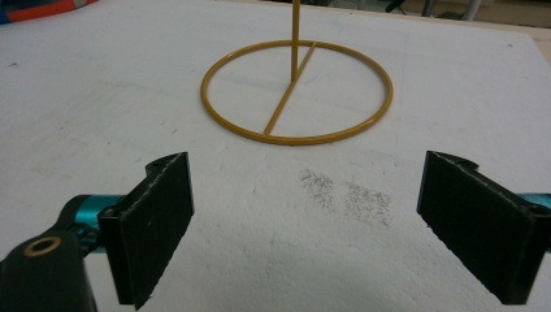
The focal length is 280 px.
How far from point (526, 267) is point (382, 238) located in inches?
3.12

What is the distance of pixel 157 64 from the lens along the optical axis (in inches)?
10.96

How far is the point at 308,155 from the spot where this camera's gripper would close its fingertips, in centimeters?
7.4

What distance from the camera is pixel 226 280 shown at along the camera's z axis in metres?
0.129

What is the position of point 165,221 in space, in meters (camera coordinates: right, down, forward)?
(-0.032, 0.019, 0.081)

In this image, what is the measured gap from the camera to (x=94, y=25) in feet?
1.183

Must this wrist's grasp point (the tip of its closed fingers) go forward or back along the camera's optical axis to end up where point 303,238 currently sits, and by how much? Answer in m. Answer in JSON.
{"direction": "forward", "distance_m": 0.031}

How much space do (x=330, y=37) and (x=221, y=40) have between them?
0.122 meters

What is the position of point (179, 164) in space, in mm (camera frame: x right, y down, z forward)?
(-31, 3, 93)

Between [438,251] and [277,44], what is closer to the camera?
[438,251]

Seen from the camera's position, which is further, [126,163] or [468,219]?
[126,163]

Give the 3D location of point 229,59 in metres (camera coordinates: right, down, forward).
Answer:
(-0.045, -0.094, 0.276)

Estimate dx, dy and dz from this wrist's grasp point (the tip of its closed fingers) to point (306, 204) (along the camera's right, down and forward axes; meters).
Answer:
(0.008, 0.021, 0.045)

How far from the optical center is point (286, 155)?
18.5 cm

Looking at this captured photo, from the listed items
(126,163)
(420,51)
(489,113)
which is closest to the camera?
(126,163)

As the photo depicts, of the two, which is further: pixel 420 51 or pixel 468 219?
pixel 420 51

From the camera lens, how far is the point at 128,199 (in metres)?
0.070

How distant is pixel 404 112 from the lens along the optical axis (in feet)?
0.705

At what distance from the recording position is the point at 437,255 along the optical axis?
0.442 feet

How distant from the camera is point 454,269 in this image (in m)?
0.130

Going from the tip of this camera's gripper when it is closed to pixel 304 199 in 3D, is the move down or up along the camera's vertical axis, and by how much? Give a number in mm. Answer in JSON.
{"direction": "down", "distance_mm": 18}

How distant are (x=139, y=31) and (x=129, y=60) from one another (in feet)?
0.260

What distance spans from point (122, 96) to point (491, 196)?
25.6cm

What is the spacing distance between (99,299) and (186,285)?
3.8cm

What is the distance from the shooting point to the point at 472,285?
0.409 feet

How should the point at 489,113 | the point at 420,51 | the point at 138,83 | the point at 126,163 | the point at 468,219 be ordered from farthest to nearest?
the point at 420,51 → the point at 138,83 → the point at 489,113 → the point at 126,163 → the point at 468,219

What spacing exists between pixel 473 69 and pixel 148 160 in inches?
11.33
